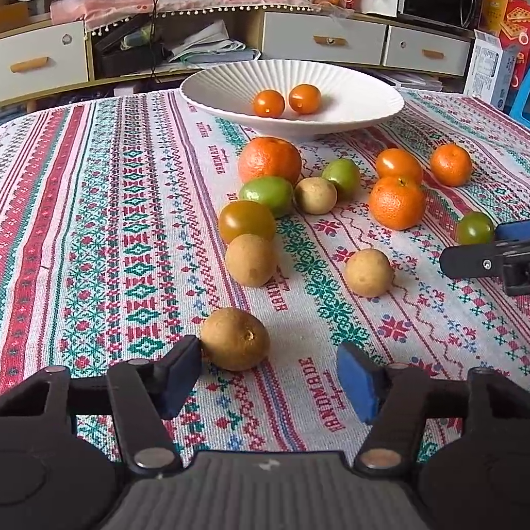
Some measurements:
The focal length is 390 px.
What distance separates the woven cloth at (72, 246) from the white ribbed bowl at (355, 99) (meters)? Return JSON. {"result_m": 0.304}
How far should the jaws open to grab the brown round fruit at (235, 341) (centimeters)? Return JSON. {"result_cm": 2.8}
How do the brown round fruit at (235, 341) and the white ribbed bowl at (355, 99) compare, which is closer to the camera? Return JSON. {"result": "brown round fruit"}
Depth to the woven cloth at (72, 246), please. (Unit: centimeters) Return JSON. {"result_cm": 20.9}
